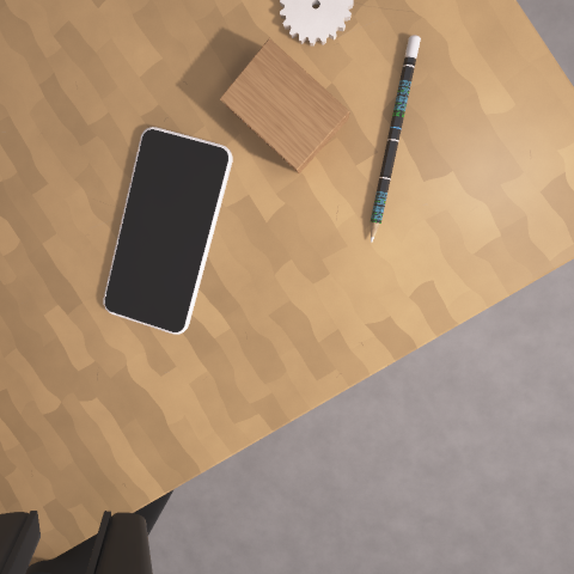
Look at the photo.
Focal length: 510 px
The displacement from the fingertips to the gear in the end-effector frame is 4 inches right, 6 inches up and 12 inches forward.
The displacement from the fingertips to the pencil in the end-effector frame is 6 inches right, 3 inches up and 11 inches forward.
The displacement from the fingertips to the point at (32,37) in the end-effector frame is 5 inches left, 6 inches up and 15 inches forward.
The displacement from the fingertips to the block in the end-effector frame is 3 inches right, 4 inches up and 11 inches forward.
The displacement from the fingertips to the point at (391,177) in the end-effector frame is 6 inches right, 2 inches up and 11 inches forward.
Taken left-right from the claw, the point at (286,335) is located 3 inches right.
